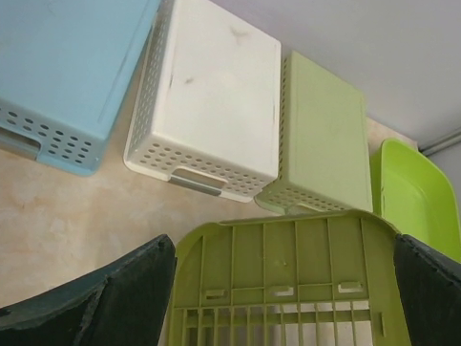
Suppose the blue basket @ (x=60, y=32) gets bumped leftward in the photo. Does that move it toward the centre?
No.
Could the gripper sweep through the whole left half of the photo and hit the part of the blue basket @ (x=60, y=32)?
Yes.
